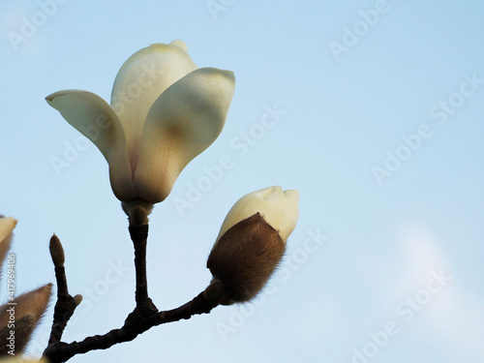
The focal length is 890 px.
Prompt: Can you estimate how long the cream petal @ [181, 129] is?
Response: 0.074 metres

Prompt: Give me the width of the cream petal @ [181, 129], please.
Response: 0.034 metres

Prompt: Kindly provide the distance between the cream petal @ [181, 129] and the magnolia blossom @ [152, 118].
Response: 0.015 metres

